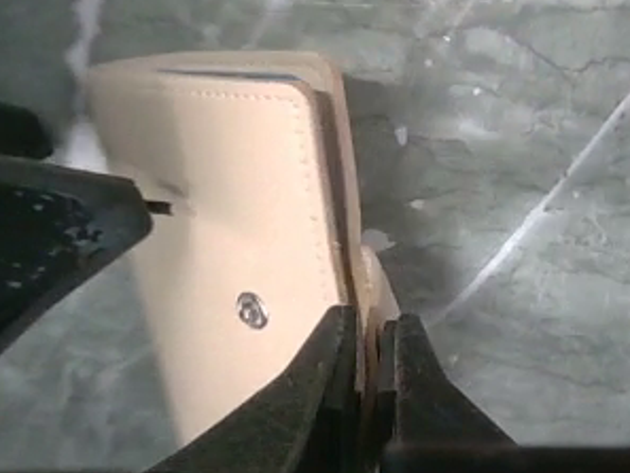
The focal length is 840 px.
| sensor-to-pixel x=344, y=143 distance | 164 millimetres. |
| sensor-to-pixel x=334, y=238 distance | 164 millimetres. |
| sensor-to-pixel x=155, y=34 distance | 209 millimetres. |
| sensor-to-pixel x=128, y=107 distance | 203 millimetres. |
| sensor-to-pixel x=448, y=75 distance | 189 millimetres. |
| sensor-to-pixel x=223, y=172 distance | 183 millimetres. |
| pixel x=567, y=382 range from camera | 210 millimetres. |
